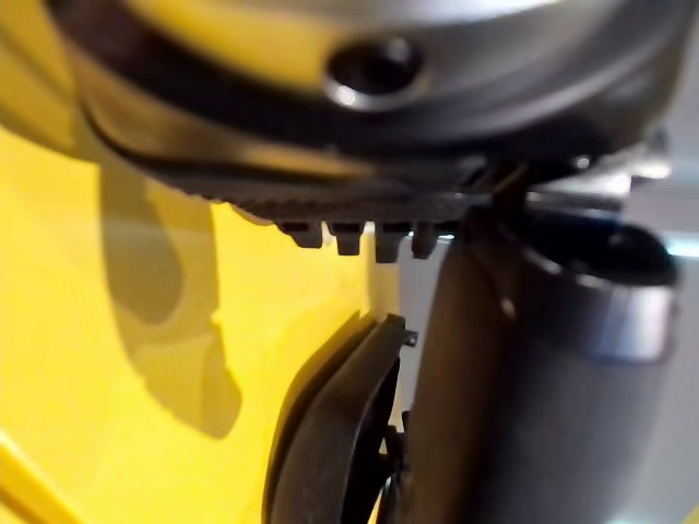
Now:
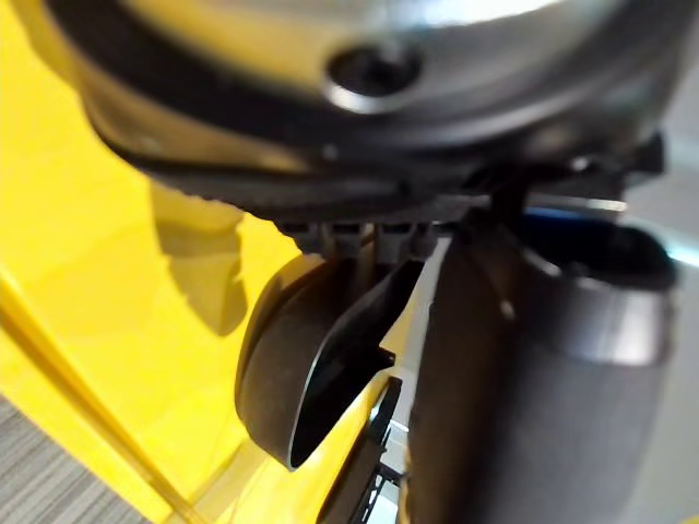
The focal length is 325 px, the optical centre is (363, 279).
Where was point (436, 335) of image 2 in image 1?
on the gripper
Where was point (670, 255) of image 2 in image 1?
on the gripper
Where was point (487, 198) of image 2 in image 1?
on the gripper
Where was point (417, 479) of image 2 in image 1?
on the gripper
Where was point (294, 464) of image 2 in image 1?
out of view
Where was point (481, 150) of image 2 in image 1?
on the gripper
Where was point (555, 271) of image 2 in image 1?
on the gripper
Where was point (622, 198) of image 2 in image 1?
on the gripper
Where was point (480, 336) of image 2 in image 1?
on the gripper
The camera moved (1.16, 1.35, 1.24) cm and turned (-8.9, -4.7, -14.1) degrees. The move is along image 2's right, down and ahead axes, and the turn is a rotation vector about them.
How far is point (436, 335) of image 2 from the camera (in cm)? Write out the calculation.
Match in image 1: it moves with the camera, so can't triangulate
Depth ~ 6.2 cm
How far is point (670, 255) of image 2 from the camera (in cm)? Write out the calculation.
Match in image 1: it moves with the camera, so can't triangulate
Depth ~ 4.4 cm
